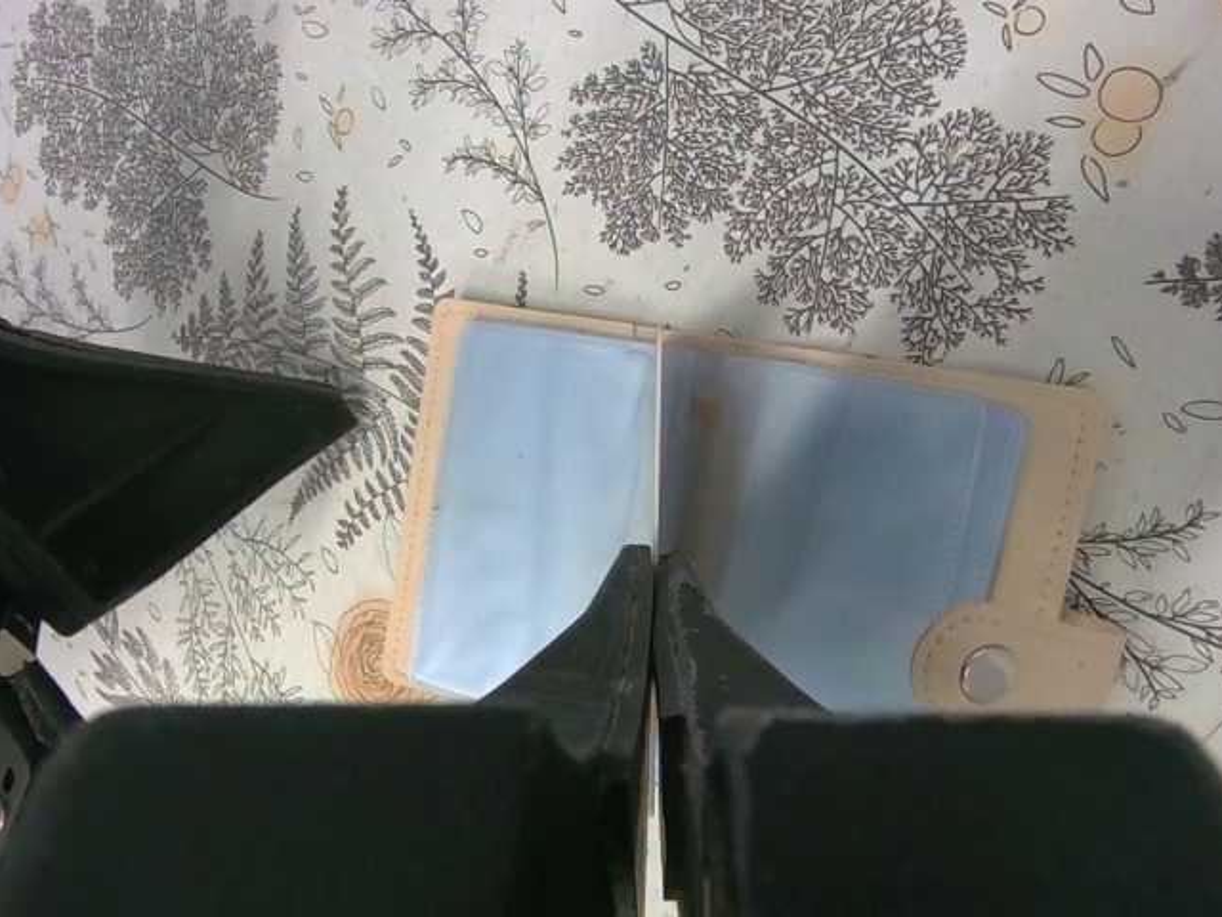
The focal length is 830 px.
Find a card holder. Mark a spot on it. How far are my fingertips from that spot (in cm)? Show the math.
Where the fingertips would meet: at (656, 569), depth ≈ 14.9 cm
Card holder: at (863, 488), depth ≈ 16.9 cm
Forward = object depth - fingertip depth = 16.9 - 14.9 = 2.0 cm
Right of the fingertips ≈ 4.2 cm
Down from the fingertips ≈ -1.4 cm
Distance = sqrt(forward^2 + right^2 + down^2) = sqrt(2.0^2 + 4.2^2 + (-1.4)^2) = 4.9 cm
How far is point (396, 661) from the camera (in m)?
0.223
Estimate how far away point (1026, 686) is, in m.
0.157
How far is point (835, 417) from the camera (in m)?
0.171
